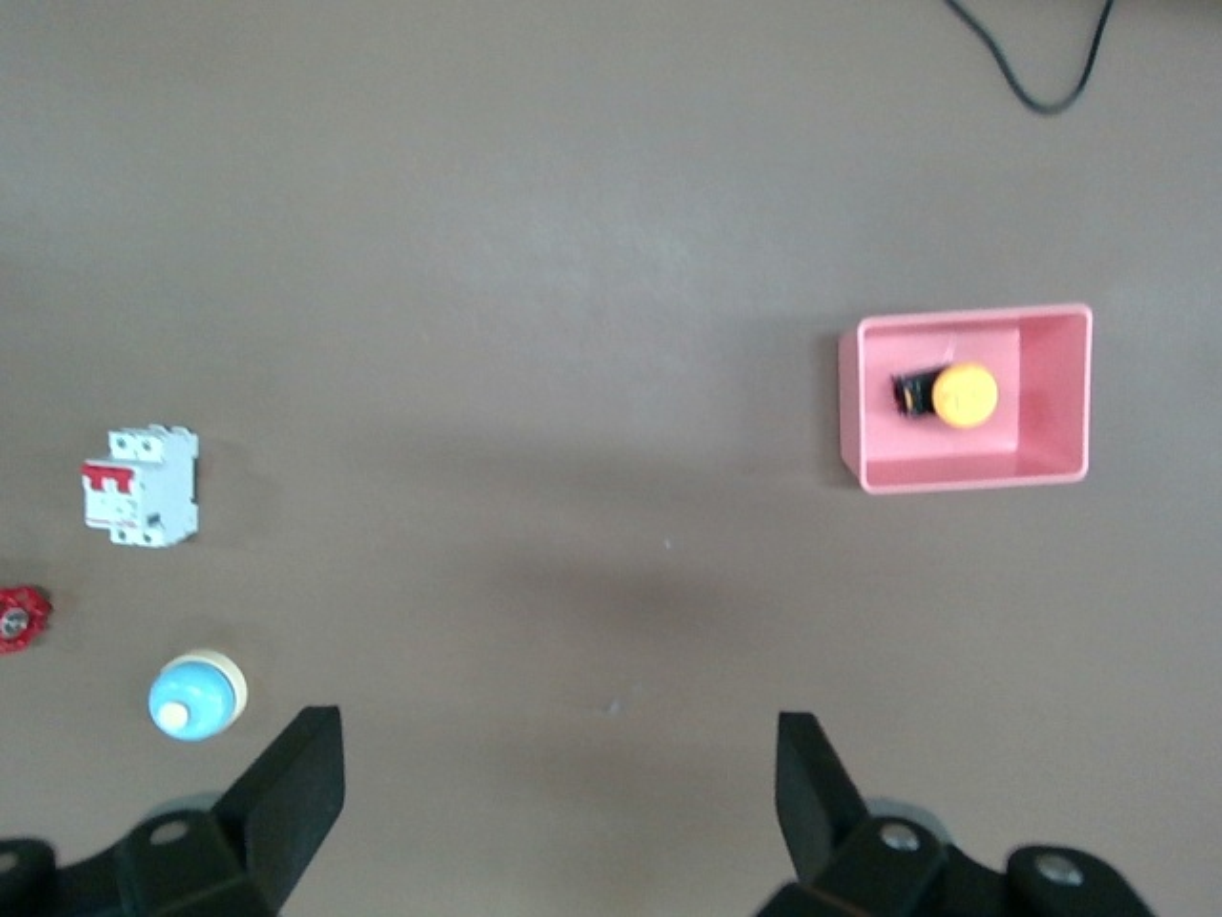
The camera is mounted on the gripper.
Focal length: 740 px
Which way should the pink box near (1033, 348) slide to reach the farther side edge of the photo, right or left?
Left
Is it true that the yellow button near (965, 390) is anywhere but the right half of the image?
No
